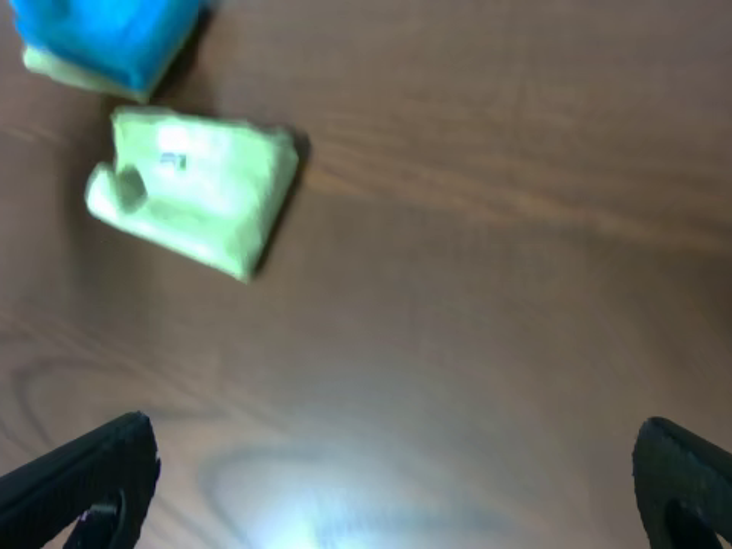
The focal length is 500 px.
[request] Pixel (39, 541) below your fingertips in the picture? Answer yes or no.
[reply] Yes
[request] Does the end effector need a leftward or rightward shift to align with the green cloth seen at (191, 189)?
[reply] Left
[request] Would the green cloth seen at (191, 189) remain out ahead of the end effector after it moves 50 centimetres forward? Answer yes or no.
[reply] No
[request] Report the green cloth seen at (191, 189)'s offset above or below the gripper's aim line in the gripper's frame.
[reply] Down: 2.9 centimetres
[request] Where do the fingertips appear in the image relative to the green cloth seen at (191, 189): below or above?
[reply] Below
